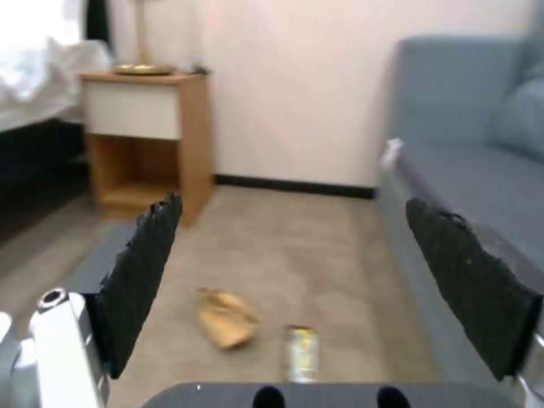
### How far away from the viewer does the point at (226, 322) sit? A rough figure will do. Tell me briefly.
The depth is 72 centimetres.

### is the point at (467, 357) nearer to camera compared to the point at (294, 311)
yes

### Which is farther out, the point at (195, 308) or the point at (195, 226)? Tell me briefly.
That's the point at (195, 226).

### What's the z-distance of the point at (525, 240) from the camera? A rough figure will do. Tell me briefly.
The point at (525, 240) sits about 48 centimetres away.

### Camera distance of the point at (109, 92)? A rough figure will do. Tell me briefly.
The point at (109, 92) sits about 100 centimetres away.

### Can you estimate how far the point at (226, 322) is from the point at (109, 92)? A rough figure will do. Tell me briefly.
Approximately 77 centimetres.

